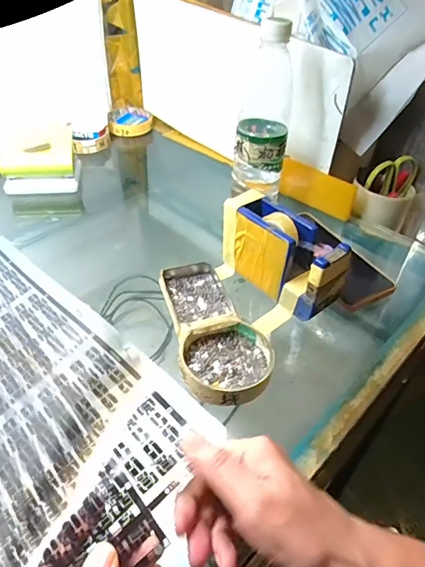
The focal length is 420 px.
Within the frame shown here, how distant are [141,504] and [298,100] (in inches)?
20.09

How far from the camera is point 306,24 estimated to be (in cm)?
53.4

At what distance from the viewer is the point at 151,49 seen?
739mm

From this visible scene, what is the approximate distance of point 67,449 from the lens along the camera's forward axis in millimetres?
271

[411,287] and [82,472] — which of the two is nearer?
[82,472]

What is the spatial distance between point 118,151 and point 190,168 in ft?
0.521

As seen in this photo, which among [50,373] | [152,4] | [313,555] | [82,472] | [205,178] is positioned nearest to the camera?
[313,555]

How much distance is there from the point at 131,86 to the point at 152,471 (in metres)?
0.743

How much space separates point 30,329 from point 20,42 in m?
0.600

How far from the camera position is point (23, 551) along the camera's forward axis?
230 millimetres

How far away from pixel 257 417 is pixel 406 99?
0.436 meters

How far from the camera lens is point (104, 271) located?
33.81 inches

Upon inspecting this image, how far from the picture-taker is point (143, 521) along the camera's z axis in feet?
0.789

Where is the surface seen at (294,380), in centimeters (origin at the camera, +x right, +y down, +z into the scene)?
(11.2, 13.3, 57.6)

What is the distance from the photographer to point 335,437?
0.344 meters

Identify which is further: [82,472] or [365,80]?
[365,80]

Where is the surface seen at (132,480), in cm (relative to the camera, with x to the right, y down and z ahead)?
(-4.8, 11.8, 25.3)

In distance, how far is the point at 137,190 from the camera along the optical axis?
3.120 feet

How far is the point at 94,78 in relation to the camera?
762mm

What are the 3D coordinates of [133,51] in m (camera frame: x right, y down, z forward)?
(-0.143, -0.420, 0.762)

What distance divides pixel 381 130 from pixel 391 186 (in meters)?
0.079

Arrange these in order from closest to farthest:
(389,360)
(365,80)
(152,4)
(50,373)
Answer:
(50,373), (389,360), (365,80), (152,4)

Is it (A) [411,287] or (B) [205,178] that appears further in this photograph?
(B) [205,178]
